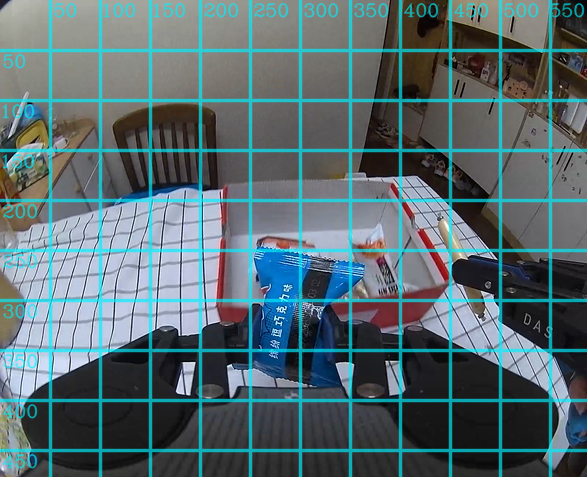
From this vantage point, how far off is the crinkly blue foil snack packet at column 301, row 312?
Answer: 13.4 centimetres.
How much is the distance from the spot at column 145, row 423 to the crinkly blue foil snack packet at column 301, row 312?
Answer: 9.8 centimetres.
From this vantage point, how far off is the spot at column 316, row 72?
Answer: 100.2 centimetres.
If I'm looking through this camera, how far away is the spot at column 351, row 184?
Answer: 42.6 centimetres.
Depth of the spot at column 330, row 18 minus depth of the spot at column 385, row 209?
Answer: 36.0 centimetres.
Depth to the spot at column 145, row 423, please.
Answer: 4.3 centimetres.
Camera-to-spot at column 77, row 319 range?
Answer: 32.4 centimetres.
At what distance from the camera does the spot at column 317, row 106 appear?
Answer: 112.6 centimetres.
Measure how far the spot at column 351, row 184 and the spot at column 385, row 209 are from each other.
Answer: 8.7 centimetres.
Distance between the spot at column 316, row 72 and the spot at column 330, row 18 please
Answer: 26.0 centimetres.
